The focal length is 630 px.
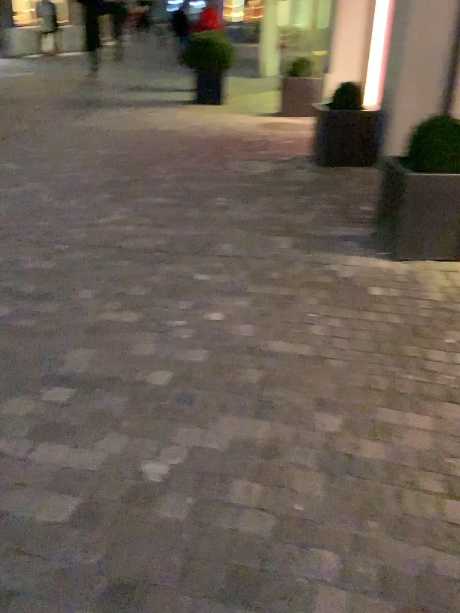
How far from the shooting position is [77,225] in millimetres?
3993

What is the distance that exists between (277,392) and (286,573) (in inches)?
32.2

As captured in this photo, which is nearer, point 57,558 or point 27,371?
point 57,558

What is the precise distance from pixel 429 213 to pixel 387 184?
29 cm

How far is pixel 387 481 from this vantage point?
1.89 meters

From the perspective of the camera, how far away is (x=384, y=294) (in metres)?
3.17

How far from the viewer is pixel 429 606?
149 centimetres

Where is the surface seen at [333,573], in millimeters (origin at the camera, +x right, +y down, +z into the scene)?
(256, 656, 1562)

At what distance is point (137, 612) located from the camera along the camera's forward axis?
1430 mm

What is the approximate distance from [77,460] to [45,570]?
0.41 metres

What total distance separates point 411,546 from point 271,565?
382mm

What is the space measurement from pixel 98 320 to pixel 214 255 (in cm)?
102

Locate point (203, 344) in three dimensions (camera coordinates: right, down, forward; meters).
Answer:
(-0.11, 0.16, 2.60)

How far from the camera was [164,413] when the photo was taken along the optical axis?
215 cm

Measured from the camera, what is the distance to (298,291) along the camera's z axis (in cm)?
316

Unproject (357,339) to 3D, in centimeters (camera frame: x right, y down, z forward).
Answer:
(55, 14, 271)

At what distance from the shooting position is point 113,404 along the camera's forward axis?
218 centimetres

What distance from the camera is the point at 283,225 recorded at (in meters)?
4.13

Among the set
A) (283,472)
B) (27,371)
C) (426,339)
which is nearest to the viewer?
(283,472)

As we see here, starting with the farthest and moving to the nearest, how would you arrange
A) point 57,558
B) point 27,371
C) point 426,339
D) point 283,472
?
1. point 426,339
2. point 27,371
3. point 283,472
4. point 57,558

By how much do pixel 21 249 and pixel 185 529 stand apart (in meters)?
2.35

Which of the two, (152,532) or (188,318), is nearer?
(152,532)
